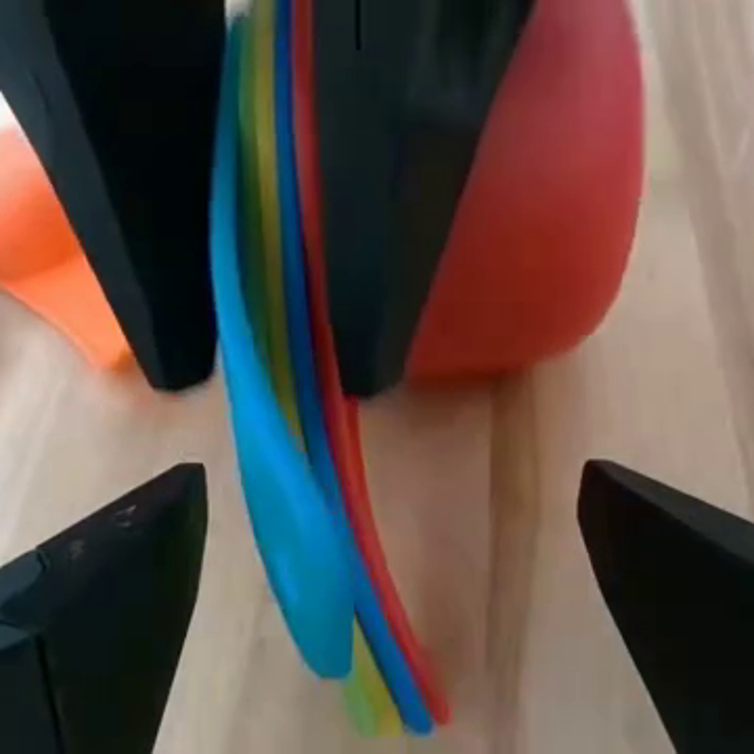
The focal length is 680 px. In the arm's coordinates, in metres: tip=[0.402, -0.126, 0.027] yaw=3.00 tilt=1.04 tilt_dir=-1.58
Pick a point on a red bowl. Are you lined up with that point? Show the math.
Red bowl: at (541, 210)
Where the gripper would land if lowered vertically: (388, 501)
Offset right in the image ≈ 0.031 m
Offset up in the image ≈ 0.032 m
Image right, in the arm's axes = (cos(yaw), sin(yaw)) = (cos(3.00), sin(3.00)) = (-0.990, 0.141)
Image up, in the arm's axes = (-sin(yaw), cos(yaw)) = (-0.141, -0.990)
Move = offset right × image right + offset up × image up = 0.031 × (-0.990, 0.141) + 0.032 × (-0.141, -0.990) = (-0.035, -0.027) m
Target = tip + move = (0.402, -0.126) + (-0.035, -0.027) = (0.367, -0.153) m
Length of the move = √((-0.035)² + (-0.027)²) = 0.044 m
Lined up (within 0.02 m)? 0.044 ≥ 0.02, so no
